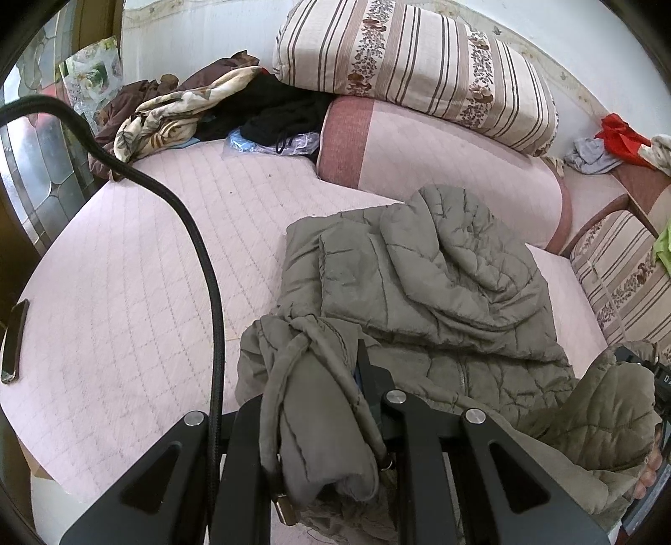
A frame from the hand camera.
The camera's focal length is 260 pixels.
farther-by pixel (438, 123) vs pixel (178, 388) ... 11.0 inches
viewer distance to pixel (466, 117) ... 19.0 inches
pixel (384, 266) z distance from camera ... 12.1 inches
